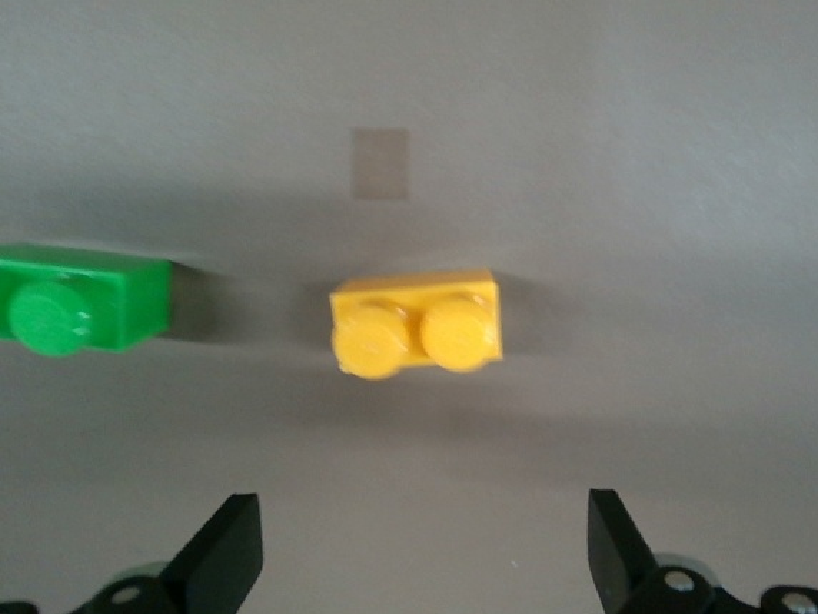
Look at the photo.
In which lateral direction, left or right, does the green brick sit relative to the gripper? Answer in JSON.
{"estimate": "left"}

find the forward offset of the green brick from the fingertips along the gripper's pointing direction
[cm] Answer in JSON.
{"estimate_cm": 3.0}

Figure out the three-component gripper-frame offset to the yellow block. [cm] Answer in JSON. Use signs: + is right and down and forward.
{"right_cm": -0.6, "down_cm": -4.6, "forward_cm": 4.7}

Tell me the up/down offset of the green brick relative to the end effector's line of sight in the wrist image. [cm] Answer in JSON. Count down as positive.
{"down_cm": -5.7}

